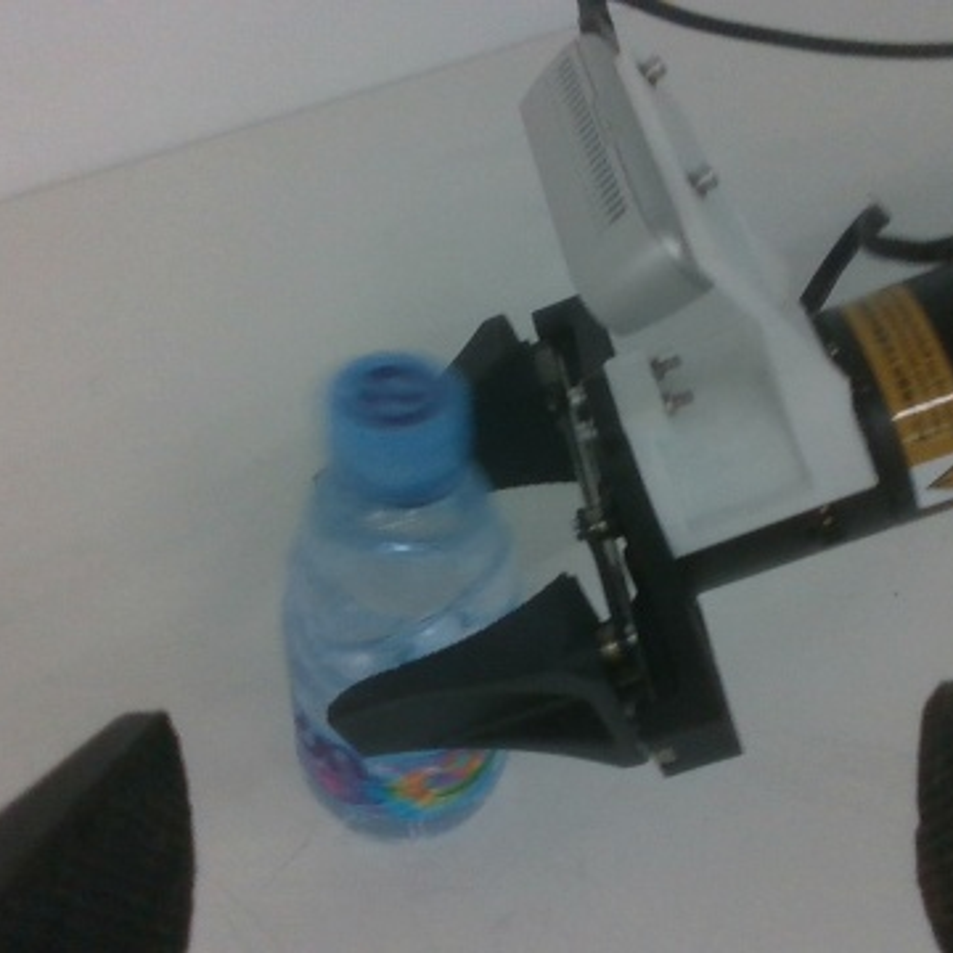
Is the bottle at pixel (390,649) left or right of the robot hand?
left
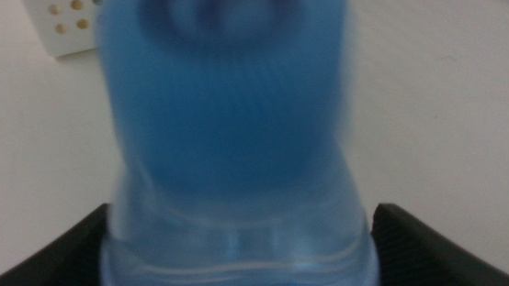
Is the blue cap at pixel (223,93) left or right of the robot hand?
left
